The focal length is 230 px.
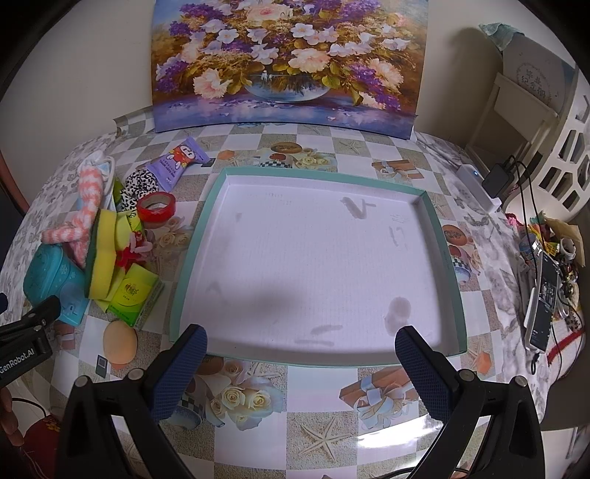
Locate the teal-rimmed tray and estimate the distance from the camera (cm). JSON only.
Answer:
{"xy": [424, 265], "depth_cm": 25.3}

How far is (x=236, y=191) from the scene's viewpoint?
294mm

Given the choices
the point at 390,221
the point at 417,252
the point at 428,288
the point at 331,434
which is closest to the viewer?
the point at 331,434

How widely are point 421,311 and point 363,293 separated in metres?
0.074

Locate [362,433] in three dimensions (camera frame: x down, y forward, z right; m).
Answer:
(0.162, 0.160, 0.059)

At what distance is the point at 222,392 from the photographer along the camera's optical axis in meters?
0.175

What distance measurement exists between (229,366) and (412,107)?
0.557 meters

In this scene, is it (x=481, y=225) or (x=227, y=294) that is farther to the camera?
(x=481, y=225)

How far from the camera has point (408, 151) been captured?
15.16 inches

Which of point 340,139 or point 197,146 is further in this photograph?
point 340,139

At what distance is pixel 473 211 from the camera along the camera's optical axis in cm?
32.2

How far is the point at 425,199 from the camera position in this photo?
28.3 cm

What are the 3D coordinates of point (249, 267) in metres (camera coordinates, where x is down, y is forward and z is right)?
(0.008, 0.238, -0.053)

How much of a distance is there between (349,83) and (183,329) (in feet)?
1.622

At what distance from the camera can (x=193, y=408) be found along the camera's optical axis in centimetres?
16.3

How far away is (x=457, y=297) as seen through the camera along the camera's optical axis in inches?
8.18

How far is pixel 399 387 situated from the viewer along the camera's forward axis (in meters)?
0.183

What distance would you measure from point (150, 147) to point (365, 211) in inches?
17.73
